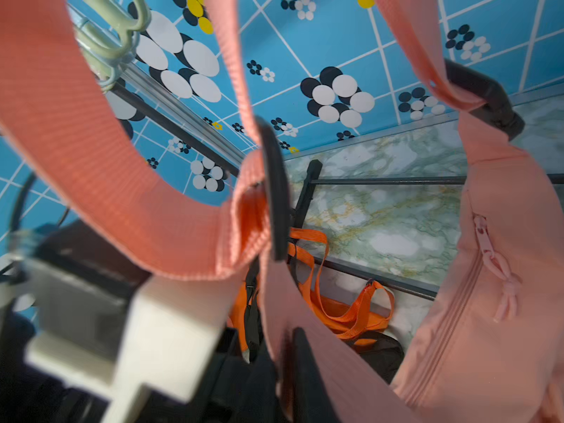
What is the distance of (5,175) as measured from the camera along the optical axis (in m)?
0.513

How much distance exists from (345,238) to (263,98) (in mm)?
396

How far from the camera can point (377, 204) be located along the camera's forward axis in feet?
1.604

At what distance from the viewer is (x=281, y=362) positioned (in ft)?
0.256

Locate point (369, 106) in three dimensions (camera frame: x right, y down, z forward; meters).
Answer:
(0.201, -0.225, 0.545)

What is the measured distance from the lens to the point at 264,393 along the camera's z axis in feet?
0.207

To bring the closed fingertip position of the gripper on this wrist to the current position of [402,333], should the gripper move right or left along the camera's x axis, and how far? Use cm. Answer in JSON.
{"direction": "right", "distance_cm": 18.6}

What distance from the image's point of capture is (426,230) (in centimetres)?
41.1

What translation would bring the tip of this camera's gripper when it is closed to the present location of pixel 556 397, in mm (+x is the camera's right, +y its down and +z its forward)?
(271, 123, 144)

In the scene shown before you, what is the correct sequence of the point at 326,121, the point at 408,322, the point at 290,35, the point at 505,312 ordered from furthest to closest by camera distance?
the point at 326,121, the point at 290,35, the point at 408,322, the point at 505,312

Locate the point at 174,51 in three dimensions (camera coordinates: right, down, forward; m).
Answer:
(-0.266, -0.370, 0.570)

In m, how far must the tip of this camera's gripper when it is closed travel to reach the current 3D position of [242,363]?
0.026

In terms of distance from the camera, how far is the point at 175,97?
717 millimetres

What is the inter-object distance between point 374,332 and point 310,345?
35.0 cm

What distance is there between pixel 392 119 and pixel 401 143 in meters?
0.074

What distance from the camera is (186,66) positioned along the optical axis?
60.0 centimetres

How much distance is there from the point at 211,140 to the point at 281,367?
2.740ft

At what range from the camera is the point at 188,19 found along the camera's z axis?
489 mm

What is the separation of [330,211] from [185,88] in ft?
1.728

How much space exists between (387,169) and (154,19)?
59.7cm

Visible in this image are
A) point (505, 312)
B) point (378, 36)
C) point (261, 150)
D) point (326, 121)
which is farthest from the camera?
point (326, 121)

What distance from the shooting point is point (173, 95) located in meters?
0.718

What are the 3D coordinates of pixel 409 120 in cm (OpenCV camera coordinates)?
(28.9, -19.3, 54.0)

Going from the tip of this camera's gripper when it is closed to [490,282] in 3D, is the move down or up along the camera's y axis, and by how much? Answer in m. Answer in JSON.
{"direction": "down", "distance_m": 0.028}

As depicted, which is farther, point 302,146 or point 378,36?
point 302,146

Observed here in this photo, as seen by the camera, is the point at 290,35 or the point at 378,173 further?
the point at 378,173
